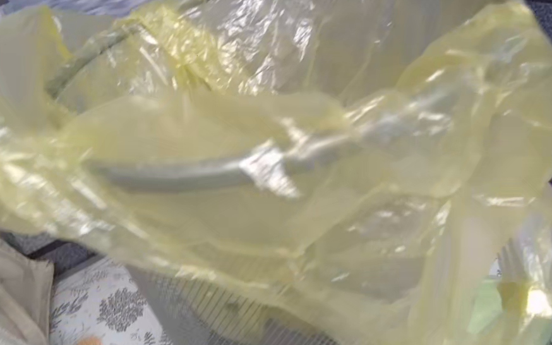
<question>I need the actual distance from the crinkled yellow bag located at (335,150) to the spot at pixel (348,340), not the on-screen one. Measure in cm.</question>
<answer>Around 8.6 cm.</answer>
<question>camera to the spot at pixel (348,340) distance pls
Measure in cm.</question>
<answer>Around 17.5 cm.</answer>
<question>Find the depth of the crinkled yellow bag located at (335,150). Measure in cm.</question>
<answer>Around 12.8 cm.</answer>
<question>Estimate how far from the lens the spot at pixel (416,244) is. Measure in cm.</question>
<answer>Around 15.4 cm.</answer>
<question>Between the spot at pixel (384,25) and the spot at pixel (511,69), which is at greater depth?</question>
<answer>The spot at pixel (384,25).</answer>
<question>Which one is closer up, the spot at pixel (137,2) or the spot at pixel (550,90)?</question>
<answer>The spot at pixel (550,90).</answer>
